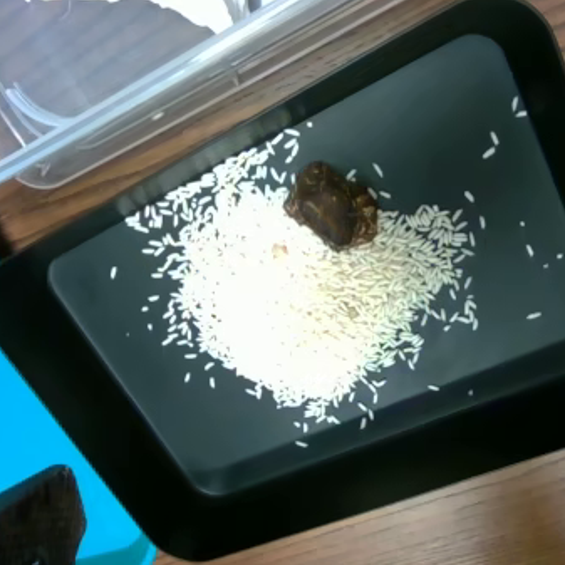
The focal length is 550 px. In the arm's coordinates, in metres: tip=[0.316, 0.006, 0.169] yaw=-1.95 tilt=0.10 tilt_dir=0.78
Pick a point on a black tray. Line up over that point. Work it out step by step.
Black tray: at (550, 381)
Spot straight below the gripper: (373, 236)
Gap right in the image ≈ 0.091 m
Gap up in the image ≈ -0.076 m
Image right, in the arm's axes = (cos(yaw), sin(yaw)) = (cos(-1.95), sin(-1.95)) = (-0.370, -0.929)
Image up, in the arm's axes = (-sin(yaw), cos(yaw)) = (0.929, -0.370)
Move = gap right × image right + gap up × image up = 0.091 × (-0.370, -0.929) + (-0.076) × (0.929, -0.370) = (-0.104, -0.056) m
Target = tip + move = (0.316, 0.006) + (-0.104, -0.056) = (0.212, -0.050) m
Distance to move = √((-0.104)² + (-0.056)²) = 0.118 m
Lined up already (within 0.02 m)? 0.118 ≥ 0.02, so no
